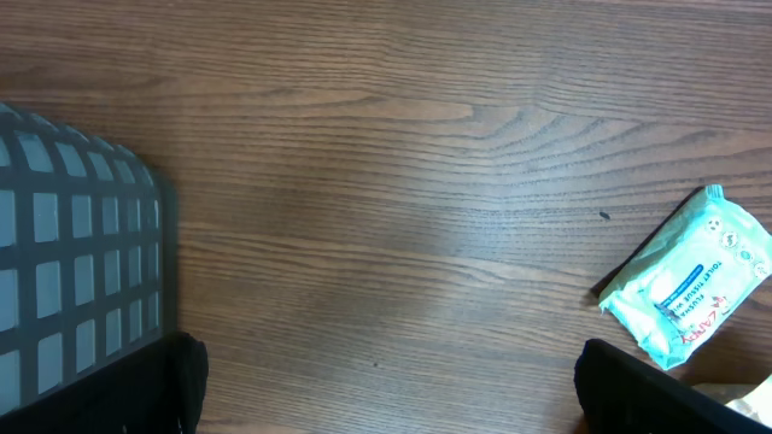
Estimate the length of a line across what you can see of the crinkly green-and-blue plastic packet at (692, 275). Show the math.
Physical size ≈ 12.0 cm
Edges: (634, 335), (750, 216)
Size in the image = sqrt((750 - 634)^2 + (335 - 216)^2) = 166 px
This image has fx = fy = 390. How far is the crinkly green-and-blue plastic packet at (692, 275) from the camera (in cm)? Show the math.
Distance = focal length * physical size / size in the image = 390 * 12.0 / 166 = 28.2 cm
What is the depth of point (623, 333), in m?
0.308
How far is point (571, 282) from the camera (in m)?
0.310
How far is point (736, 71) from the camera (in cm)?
29.7
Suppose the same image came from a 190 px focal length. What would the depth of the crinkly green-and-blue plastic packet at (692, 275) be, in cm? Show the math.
Distance = focal length * physical size / size in the image = 190 * 12.0 / 166 = 13.7 cm
